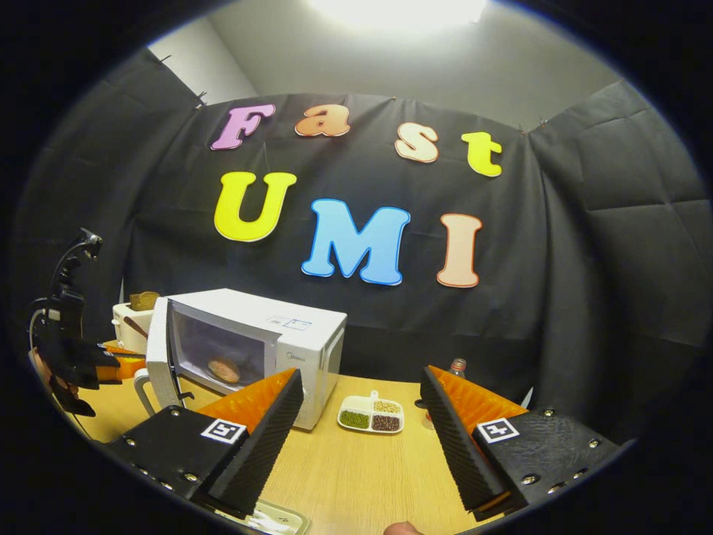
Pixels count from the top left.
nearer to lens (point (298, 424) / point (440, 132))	point (298, 424)
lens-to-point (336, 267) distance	84.5 cm
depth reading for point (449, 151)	84.5 cm
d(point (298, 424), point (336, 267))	59.5 cm
